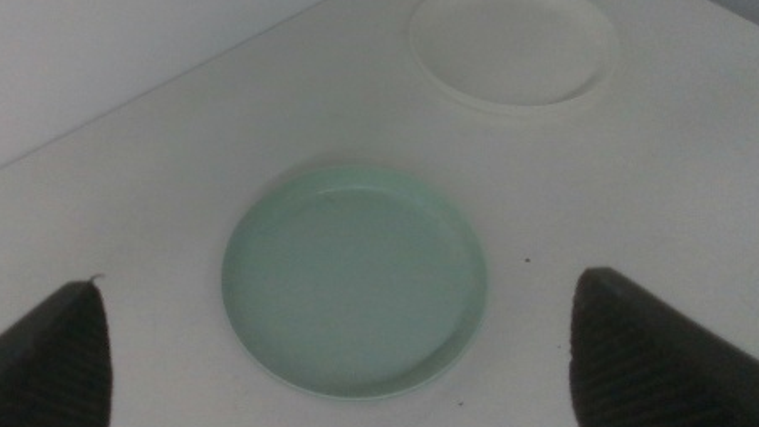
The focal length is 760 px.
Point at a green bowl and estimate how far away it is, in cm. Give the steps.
Pixel: (355, 279)
Endpoints: (222, 281), (486, 281)
Span in the image = 486 - 222 = 264 px
Physical span ~ 18.8 cm
Distance = focal length * physical span / span in the image = 760 * 18.8 / 264 = 54.1 cm
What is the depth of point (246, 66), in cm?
71.8
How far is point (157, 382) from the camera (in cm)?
51.1
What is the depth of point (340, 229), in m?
0.581
